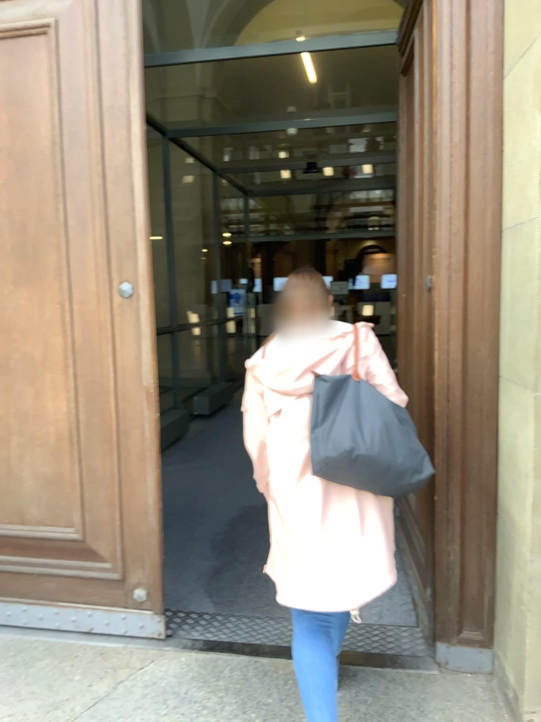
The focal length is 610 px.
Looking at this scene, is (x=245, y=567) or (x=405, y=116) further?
(x=245, y=567)

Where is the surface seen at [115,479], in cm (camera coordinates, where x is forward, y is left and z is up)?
(252, 65, -50)

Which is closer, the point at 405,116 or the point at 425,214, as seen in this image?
the point at 425,214

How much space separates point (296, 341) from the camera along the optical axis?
1962mm

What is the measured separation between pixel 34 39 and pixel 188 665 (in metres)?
2.53

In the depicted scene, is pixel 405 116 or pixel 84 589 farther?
pixel 405 116

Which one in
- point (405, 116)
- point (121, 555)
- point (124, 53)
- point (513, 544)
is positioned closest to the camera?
point (513, 544)

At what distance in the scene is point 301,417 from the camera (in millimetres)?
1843

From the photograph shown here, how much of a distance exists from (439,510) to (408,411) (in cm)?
40

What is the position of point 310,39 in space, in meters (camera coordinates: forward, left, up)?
(4.22, -0.27, 2.22)

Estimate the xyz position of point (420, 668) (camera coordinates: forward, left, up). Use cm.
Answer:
(233, -57, -119)

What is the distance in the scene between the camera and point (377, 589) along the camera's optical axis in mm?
1708

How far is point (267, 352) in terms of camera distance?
1.95m

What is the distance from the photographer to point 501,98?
6.62 ft

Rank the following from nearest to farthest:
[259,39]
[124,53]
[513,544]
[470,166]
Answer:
[513,544] → [470,166] → [124,53] → [259,39]

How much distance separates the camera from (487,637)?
7.46 feet

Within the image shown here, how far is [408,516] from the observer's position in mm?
2512

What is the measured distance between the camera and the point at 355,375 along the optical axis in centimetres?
188

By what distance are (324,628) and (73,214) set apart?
179 cm

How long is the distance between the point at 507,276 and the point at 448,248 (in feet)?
0.99

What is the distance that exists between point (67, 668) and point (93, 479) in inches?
28.7

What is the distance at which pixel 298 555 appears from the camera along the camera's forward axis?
5.70 ft

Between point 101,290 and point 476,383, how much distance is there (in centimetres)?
149
